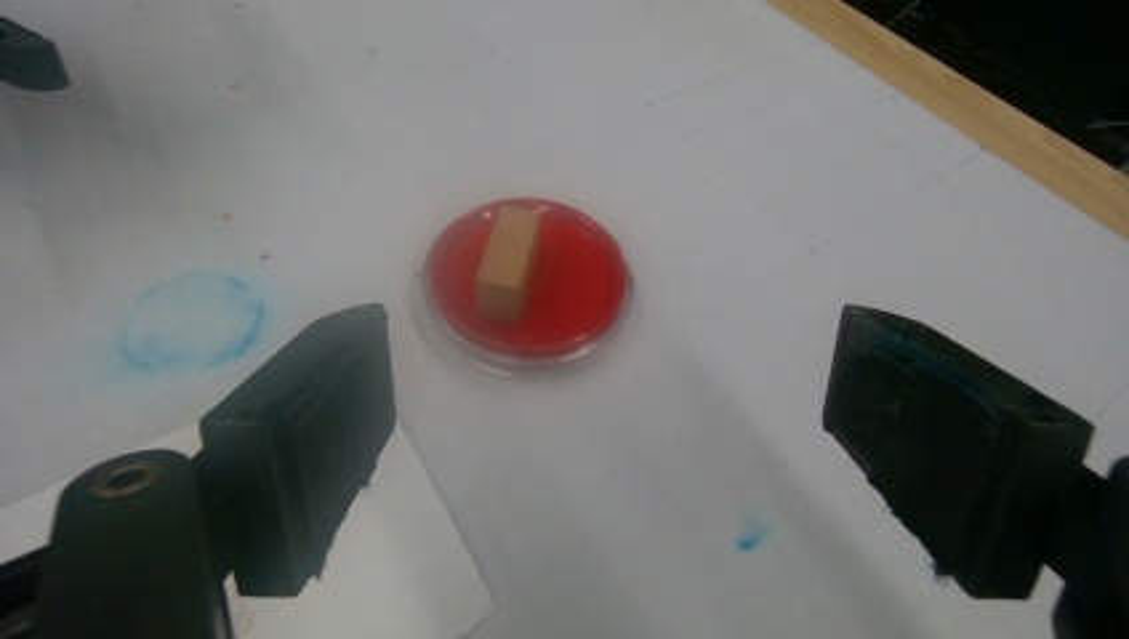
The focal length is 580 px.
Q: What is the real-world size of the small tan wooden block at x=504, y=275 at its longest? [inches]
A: Approx. 1.6 in
